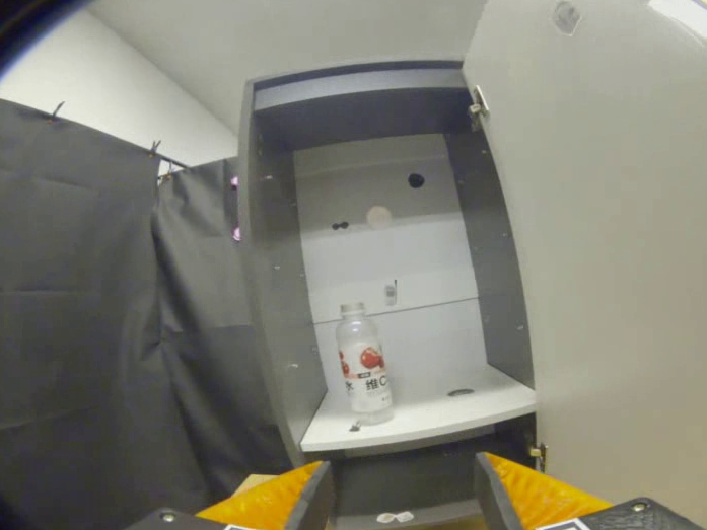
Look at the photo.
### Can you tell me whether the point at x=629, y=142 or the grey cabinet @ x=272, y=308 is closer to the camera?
The point at x=629, y=142.

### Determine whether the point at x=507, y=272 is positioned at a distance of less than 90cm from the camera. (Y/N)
Y.

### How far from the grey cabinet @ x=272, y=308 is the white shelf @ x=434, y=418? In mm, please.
311mm.

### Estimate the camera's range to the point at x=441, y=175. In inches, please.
28.9in.

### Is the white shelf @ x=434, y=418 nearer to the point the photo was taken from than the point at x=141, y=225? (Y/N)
Y.

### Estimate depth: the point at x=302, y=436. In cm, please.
43.0cm.

